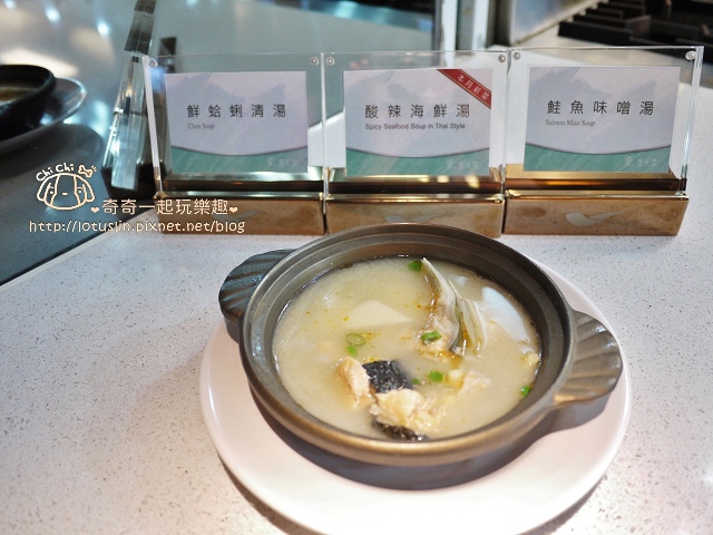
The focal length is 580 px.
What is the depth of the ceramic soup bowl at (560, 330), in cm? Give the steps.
Opposite edges: (237, 344), (617, 344)
Physical size ≈ 19.2 cm
Size in the image = 617 − 237 = 380 px
Depth = focal length × physical size ÷ size in the image = 580 × 19.2 ÷ 380 = 29.3 cm
